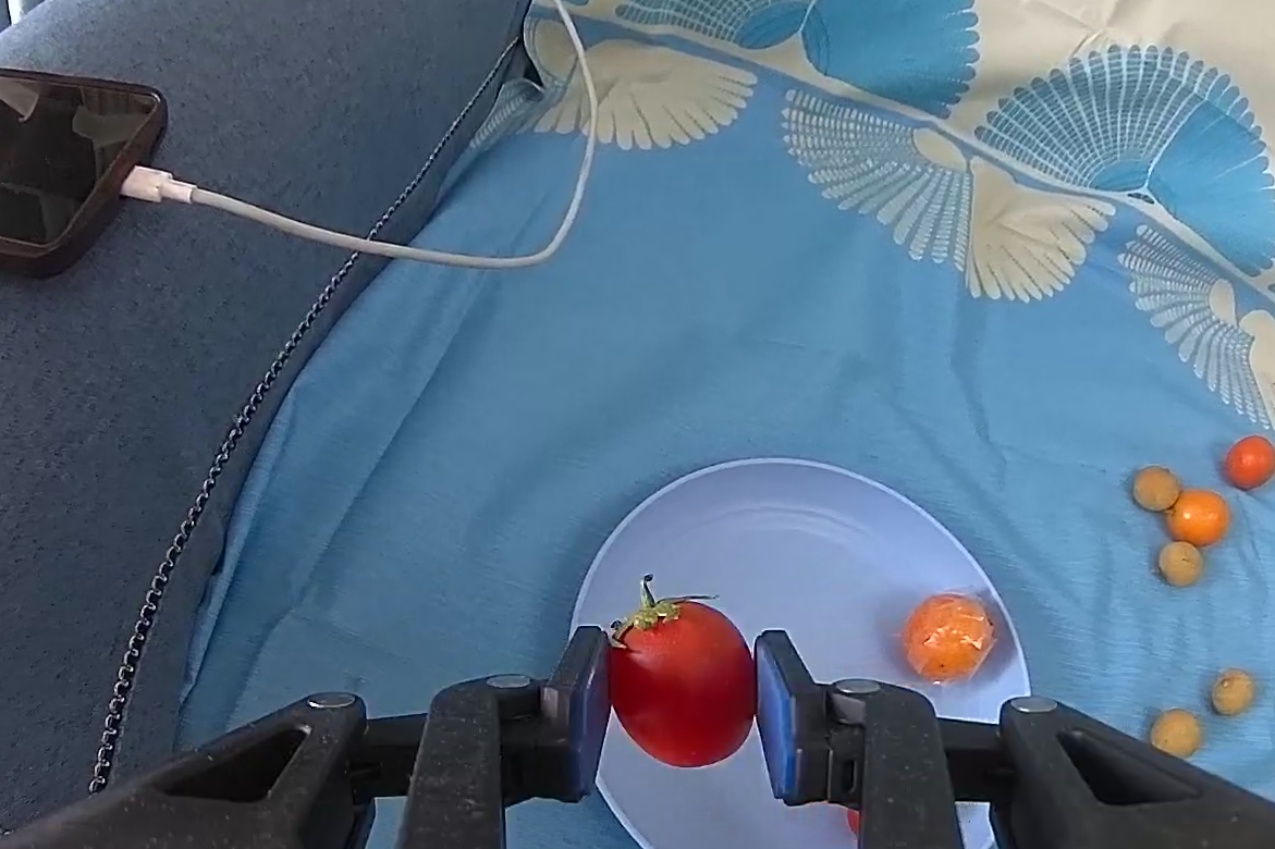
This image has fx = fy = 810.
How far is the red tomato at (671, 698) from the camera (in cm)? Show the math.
Actual size ≈ 2.8 cm
Endpoints: (646, 751), (715, 609)
Apparent size = sqrt((715 - 646)^2 + (751 - 609)^2) = 158 px
Depth = focal length * actual size / apparent size = 810 * 2.8 / 158 = 14.4 cm
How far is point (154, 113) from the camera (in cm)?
18.8
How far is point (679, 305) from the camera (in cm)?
41.1
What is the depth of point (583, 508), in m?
0.334
